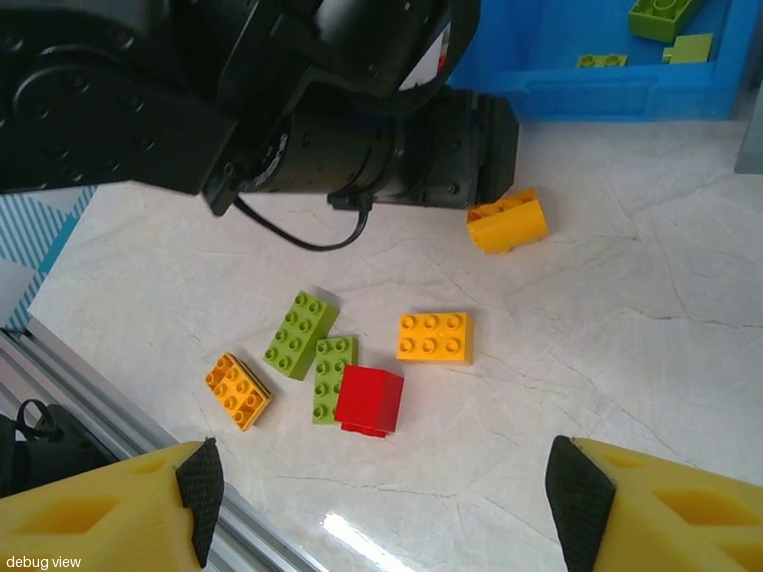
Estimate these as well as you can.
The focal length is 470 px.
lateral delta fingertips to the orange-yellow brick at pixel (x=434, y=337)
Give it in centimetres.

right by 3.6 cm

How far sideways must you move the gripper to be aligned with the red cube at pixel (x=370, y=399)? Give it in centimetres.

left by 0.6 cm

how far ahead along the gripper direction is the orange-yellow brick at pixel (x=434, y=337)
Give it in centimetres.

around 19.7 cm

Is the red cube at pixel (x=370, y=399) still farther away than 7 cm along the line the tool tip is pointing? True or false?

true

